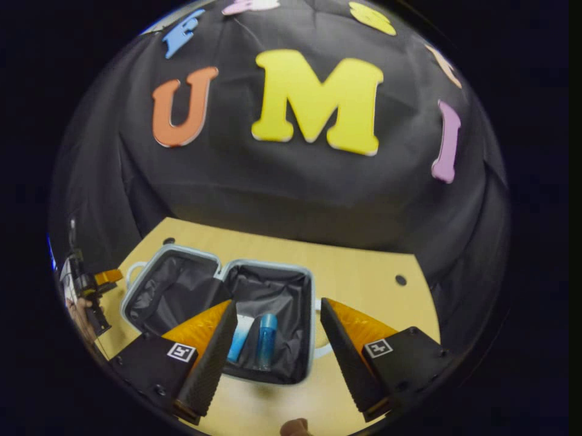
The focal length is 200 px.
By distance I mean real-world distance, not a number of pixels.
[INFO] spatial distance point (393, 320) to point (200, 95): 89.7 centimetres
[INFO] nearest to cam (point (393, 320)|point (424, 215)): point (393, 320)
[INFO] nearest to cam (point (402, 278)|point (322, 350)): point (322, 350)
